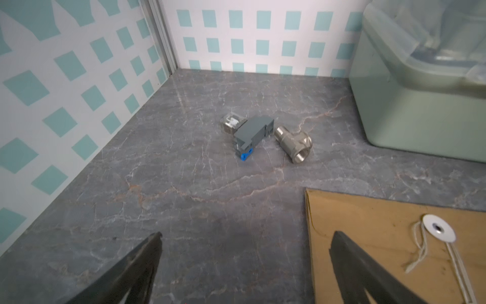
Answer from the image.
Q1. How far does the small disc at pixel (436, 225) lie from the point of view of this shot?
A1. Roughly 6.7 in from the viewpoint.

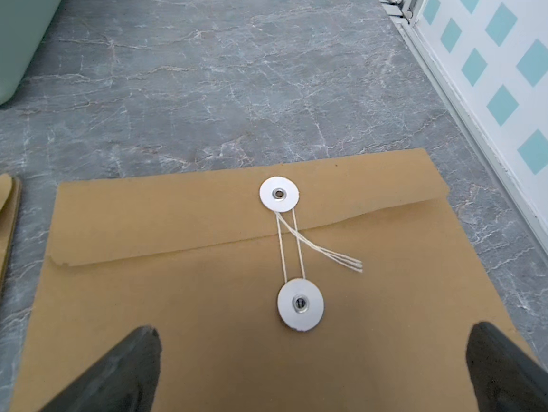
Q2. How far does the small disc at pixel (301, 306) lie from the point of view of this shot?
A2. Roughly 6.6 in from the viewpoint.

